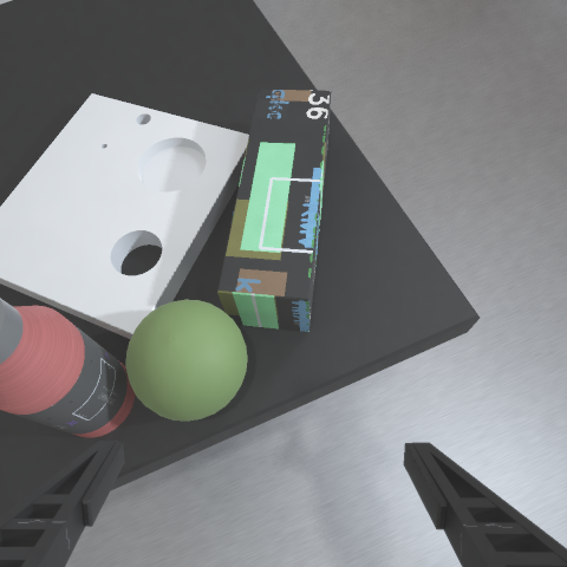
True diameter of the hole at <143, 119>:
12 mm
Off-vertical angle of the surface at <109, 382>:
0°
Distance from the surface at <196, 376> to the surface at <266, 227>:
98 mm
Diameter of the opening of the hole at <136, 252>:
36 mm
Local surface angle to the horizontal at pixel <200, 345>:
24°
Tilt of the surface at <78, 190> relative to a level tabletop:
0°
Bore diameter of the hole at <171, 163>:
53 mm
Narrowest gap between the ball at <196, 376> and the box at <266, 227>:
5 mm
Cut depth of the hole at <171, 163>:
10 mm
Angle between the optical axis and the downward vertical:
27°
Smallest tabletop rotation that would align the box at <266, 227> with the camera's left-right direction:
83°
